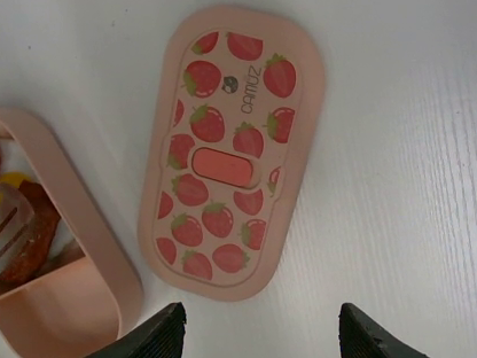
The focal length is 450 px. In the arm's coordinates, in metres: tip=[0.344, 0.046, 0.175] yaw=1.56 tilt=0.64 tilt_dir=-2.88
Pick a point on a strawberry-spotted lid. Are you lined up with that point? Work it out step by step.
Strawberry-spotted lid: at (242, 83)
Where the gripper would land if lowered straight down: (306, 217)
Gap right in the picture ≈ -0.041 m
Gap up in the picture ≈ 0.085 m
Picture right, in the arm's axes = (cos(yaw), sin(yaw)) = (cos(1.56), sin(1.56)) = (0.011, 1.000)
Picture up, in the arm's axes = (-sin(yaw), cos(yaw)) = (-1.000, 0.011)
Move = gap right × picture right + gap up × picture up = -0.041 × (0.011, 1.000) + 0.085 × (-1.000, 0.011) = (-0.085, -0.040) m
Target = tip + move = (0.344, 0.046) + (-0.085, -0.040) = (0.259, 0.006) m
Distance to move = √((-0.085)² + (-0.040)²) = 0.094 m
Lined up (within 0.02 m)? 0.094 ≥ 0.02, so no
